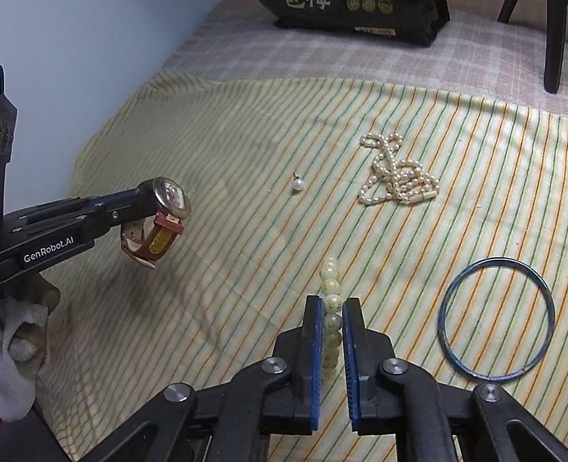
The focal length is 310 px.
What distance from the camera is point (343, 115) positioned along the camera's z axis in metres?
0.238

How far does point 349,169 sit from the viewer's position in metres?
0.215

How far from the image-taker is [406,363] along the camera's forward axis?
0.077m

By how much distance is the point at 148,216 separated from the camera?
0.209 meters

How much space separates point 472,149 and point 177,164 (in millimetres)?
263

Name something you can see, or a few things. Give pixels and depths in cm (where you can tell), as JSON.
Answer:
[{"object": "single pearl earring", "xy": [298, 185], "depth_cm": 22.3}, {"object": "blue bangle", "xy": [497, 318]}, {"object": "pale bead bracelet", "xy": [331, 306]}, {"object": "pearl necklace", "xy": [398, 174]}]

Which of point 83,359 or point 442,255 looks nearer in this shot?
point 442,255

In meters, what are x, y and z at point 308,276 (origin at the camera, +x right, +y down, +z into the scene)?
(0.015, 0.028, 0.192)

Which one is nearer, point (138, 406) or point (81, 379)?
point (138, 406)

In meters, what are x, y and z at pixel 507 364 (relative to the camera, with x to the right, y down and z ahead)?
(0.114, 0.072, 0.121)

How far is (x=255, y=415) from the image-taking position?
63mm

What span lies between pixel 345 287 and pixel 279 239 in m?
0.058

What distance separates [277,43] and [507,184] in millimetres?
306

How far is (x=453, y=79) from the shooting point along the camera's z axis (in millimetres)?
213

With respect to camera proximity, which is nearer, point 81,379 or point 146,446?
point 146,446

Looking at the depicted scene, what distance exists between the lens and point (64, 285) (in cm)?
30.9

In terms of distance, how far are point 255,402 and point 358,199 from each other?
15.8 centimetres

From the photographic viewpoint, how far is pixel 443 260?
0.161 metres
